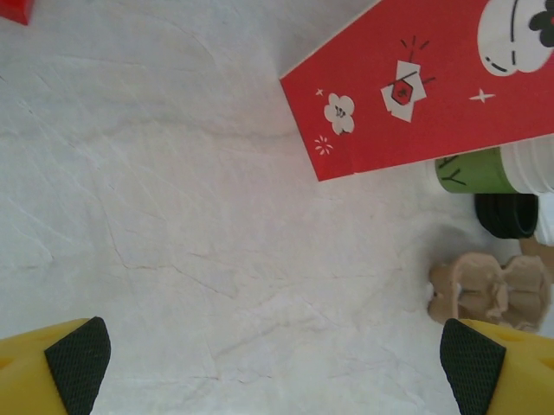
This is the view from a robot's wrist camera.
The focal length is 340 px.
Q: Mirror this picture across its horizontal midline: is the brown cardboard carrier near (488, 290) now left or right of centre?
A: right
Q: Is the brown cardboard carrier near (488, 290) lost if only the right half of the frame is kept?
A: no
Q: For the longest reach from an image edge to the red paper bag near (433, 77), should the arm enter from the left or right edge?
A: left
